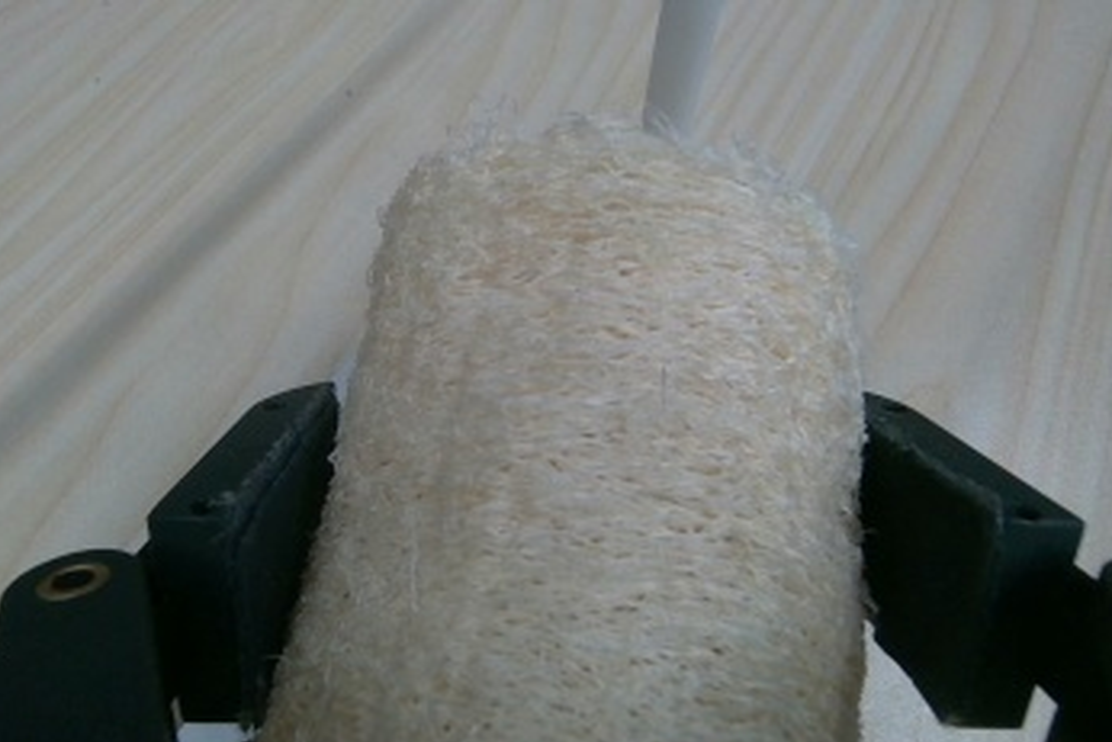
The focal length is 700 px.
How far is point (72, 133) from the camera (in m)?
0.175
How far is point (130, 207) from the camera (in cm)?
16.5
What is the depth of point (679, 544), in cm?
6.1
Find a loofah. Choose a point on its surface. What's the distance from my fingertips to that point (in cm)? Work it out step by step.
Where the fingertips would meet: at (570, 432), depth ≈ 11.4 cm
Loofah: at (602, 467), depth ≈ 6.3 cm
Forward = object depth − fingertip depth = 6.3 − 11.4 = -5.1 cm
Right of the fingertips ≈ -0.1 cm
Down from the fingertips ≈ 0.0 cm
Total distance = √(forward² + right² + down²) = √((-5.1)² + (-0.1)² + 0.0²) = 5.1 cm
